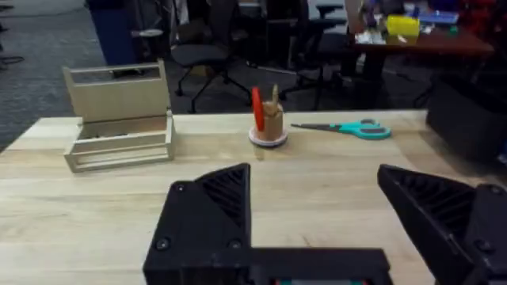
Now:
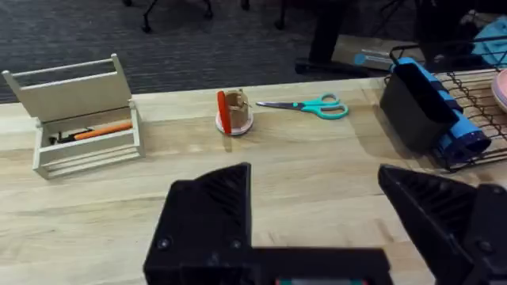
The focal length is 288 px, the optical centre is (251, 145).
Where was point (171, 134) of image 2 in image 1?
[203, 144]
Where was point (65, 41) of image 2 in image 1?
hidden
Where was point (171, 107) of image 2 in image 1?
[206, 124]
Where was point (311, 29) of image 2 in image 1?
hidden
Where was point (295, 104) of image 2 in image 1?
[332, 125]
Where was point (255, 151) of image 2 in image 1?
[288, 161]
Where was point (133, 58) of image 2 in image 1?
hidden
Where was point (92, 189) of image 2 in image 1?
[114, 182]
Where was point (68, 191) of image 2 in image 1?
[91, 183]
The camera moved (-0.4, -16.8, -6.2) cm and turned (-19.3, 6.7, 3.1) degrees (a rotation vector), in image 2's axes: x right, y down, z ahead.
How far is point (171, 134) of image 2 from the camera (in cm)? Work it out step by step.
Match in image 1: (203, 144)
Lens distortion: small
Without the rotation = (203, 144) rotated by (19.3, -6.7, -3.1) degrees = (160, 45)
Parallax in y = 45 - 134 = -89 px
Pixels from centre = 45 - 145 = -100 px
Depth = (focal length * move down - pixels from centre * move ahead) / parallax = (288 * (-16.8) - (-100) * (-6.2)) / (-89) = (-4838.4 - 620) / (-89) = -5458.4 / (-89) = 61.3 cm
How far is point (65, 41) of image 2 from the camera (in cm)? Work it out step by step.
Match in image 1: hidden, so can't triangulate
Estimated depth ≈ 217.1 cm
